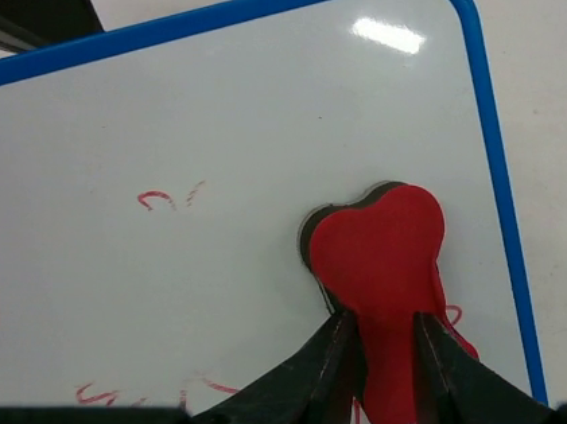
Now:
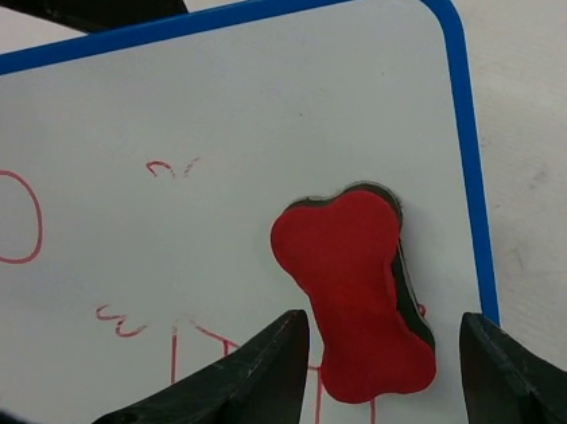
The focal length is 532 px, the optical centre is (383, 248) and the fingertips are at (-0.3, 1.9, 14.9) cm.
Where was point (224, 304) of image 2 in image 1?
[242, 352]
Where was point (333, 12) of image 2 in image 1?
[346, 5]
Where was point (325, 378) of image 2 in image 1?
[367, 404]
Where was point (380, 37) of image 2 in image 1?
[402, 26]
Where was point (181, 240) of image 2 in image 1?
[185, 283]
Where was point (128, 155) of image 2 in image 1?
[113, 189]
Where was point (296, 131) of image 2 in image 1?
[315, 135]
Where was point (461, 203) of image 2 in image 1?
[488, 196]
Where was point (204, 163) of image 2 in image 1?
[209, 187]
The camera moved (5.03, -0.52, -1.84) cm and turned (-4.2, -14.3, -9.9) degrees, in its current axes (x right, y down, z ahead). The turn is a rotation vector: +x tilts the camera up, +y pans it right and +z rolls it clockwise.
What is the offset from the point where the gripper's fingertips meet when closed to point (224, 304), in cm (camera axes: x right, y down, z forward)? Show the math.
Same point in image 1: (242, 352)
Lens distortion: small
Without the rotation = (242, 352) rotated by (4.2, 14.3, 9.9) degrees = (366, 296)
Shift in x = 366 - 224 = 142 px
Pixels from centre = 366 - 383 = -17 px
Depth = (focal length * move right - pixels from centre * move ahead) / shift = (532 * 5.03 - (-17) * (-1.84)) / 142 = (2675.96 - 31.28) / 142 = 2644.68 / 142 = 18.6 cm
Right of the camera = (x - centre x) * depth / focal length = (224 - 383) * 18.6 / 532 = -5.6 cm
Down from the camera = (y - centre y) * depth / focal length = (304 - 248) * 18.6 / 532 = 2.0 cm
From the fingertips = (right, down, depth) - fingertips = (-5.6, 2.0, 18.6) - (-0.3, 1.9, 14.9) = (-5.3, 0.1, 3.7) cm
Between the fingers? no
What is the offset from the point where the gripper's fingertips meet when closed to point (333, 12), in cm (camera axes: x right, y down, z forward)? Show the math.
Same point in image 1: (346, 5)
Lens distortion: small
Without the rotation = (346, 5) rotated by (4.2, 14.3, 9.9) degrees = (530, -42)
Shift in x = 530 - 333 = 197 px
Pixels from centre = 530 - 383 = 147 px
Depth = (focal length * move right - pixels from centre * move ahead) / shift = (532 * 5.03 - 147 * (-1.84)) / 197 = (2675.96 - (-270.48)) / 197 = 2946.44 / 197 = 15.0 cm
Right of the camera = (x - centre x) * depth / focal length = (333 - 383) * 15.0 / 532 = -1.4 cm
Down from the camera = (y - centre y) * depth / focal length = (12 - 248) * 15.0 / 532 = -6.7 cm
From the fingertips = (right, down, depth) - fingertips = (-1.4, -6.7, 15.0) - (-0.3, 1.9, 14.9) = (-1.1, -8.6, 0.1) cm
Between the fingers? no
